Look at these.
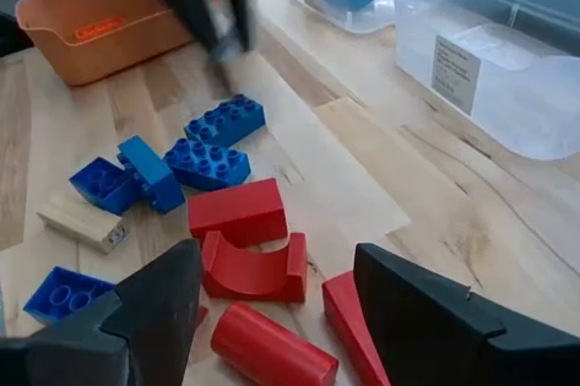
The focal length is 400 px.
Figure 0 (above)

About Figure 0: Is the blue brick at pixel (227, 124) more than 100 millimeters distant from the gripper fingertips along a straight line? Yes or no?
Yes
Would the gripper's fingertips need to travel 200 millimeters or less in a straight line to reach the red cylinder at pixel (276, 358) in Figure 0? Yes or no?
Yes
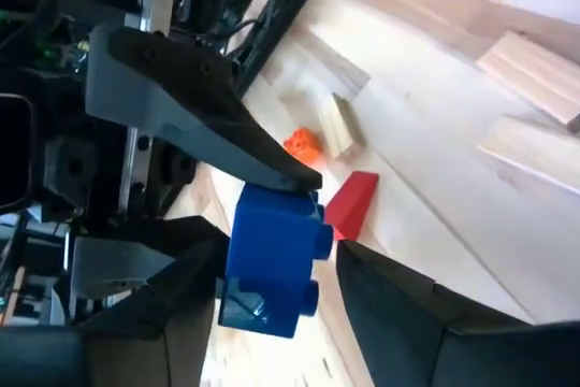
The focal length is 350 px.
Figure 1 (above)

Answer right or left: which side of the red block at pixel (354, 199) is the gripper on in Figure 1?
left
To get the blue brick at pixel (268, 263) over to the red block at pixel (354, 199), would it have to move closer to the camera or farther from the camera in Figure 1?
farther
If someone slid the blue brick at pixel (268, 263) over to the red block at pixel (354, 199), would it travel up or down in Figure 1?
up
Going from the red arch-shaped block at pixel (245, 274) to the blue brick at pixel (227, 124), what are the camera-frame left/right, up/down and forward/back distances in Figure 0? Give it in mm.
left 16, up 106, forward 97
